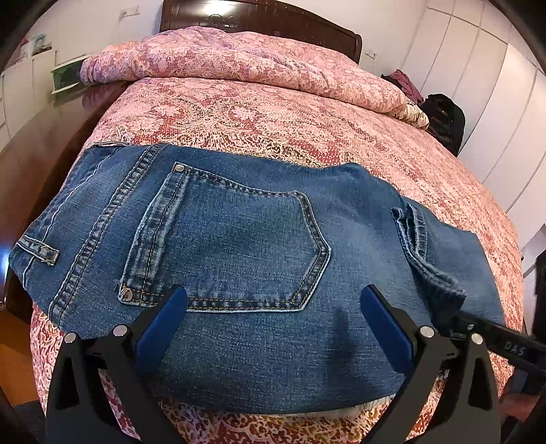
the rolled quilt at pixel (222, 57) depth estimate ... 17.7 inches
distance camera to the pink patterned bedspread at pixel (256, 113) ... 12.5 inches
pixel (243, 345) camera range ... 3.5 inches
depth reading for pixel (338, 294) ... 4.8 inches
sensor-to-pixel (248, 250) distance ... 4.9 inches
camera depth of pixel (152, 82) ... 14.5 inches
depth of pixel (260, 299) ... 4.3 inches
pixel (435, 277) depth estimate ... 5.3 inches
